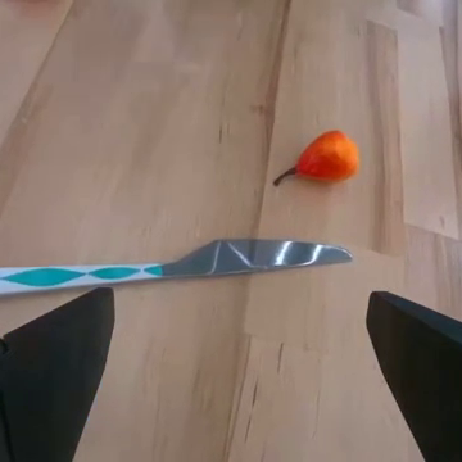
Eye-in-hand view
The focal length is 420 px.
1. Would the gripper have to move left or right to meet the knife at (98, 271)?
Confirmed: left.
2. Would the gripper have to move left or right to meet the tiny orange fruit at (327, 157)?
Confirmed: right.
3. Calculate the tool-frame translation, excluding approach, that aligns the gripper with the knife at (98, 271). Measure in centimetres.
The gripper should go 6.1 centimetres to the left and 2.6 centimetres down.
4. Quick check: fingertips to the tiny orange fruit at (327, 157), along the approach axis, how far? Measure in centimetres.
Approx. 13.8 centimetres.
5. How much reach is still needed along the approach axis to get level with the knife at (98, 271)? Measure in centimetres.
Looks like 7.4 centimetres.
